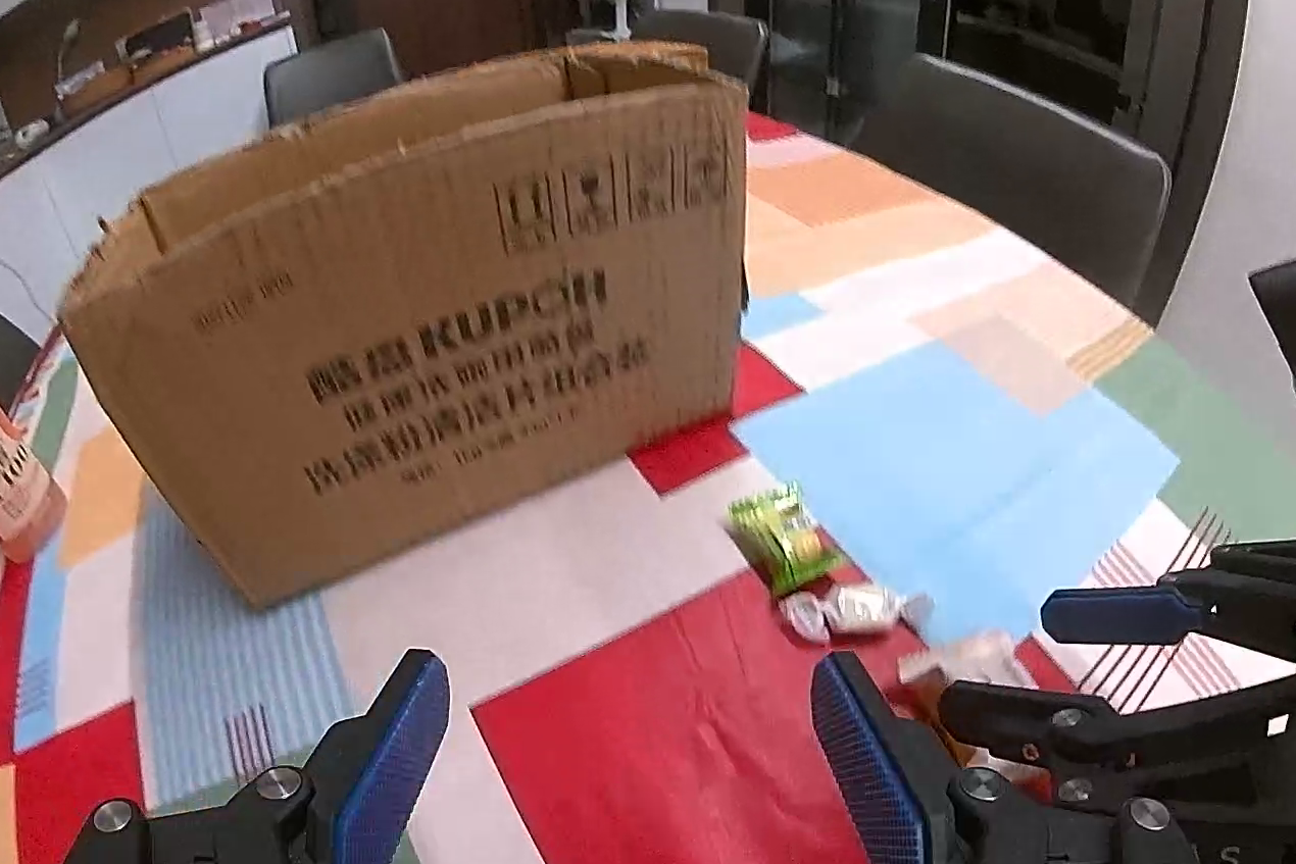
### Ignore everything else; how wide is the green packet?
2.7cm

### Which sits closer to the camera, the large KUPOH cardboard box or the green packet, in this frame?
the large KUPOH cardboard box

